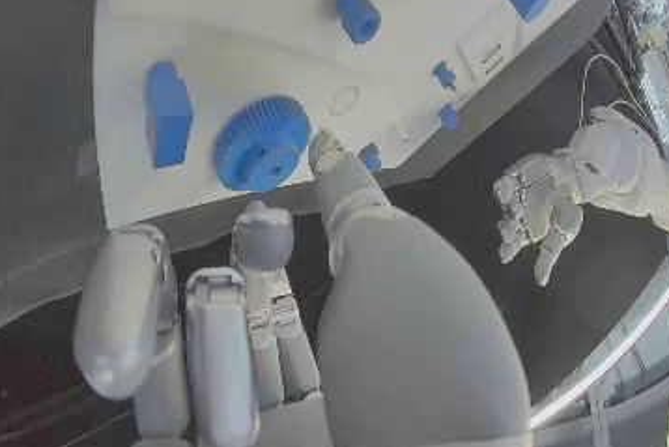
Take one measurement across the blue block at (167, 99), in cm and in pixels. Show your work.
Physical span ≈ 3.1 cm
Edge pixels: (165, 62), (171, 164)
Span in the image = sqrt((171 - 165)^2 + (164 - 62)^2) = 102 px
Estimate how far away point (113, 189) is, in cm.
9.8
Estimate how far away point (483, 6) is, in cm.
13.1
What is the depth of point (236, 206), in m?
0.21
